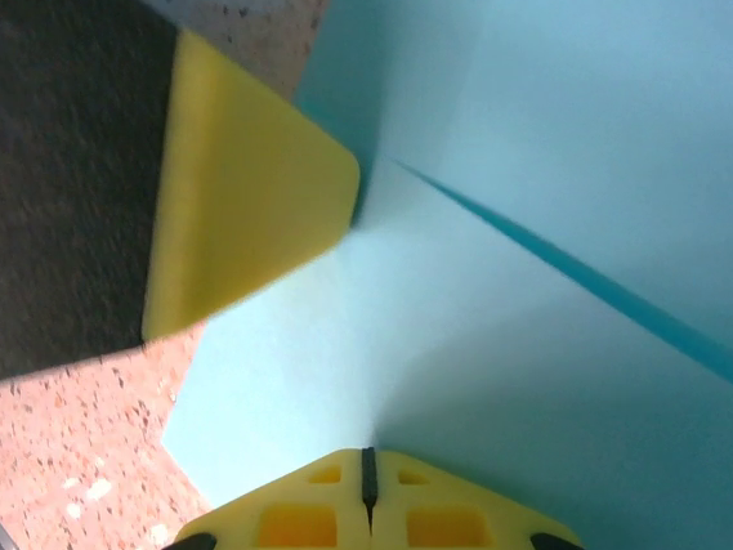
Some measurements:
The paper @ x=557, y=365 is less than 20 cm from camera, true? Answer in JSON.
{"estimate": true}
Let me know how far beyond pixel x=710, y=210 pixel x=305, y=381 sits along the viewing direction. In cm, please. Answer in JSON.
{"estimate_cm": 3.8}
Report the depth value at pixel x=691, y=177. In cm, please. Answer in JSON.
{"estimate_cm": 6.2}
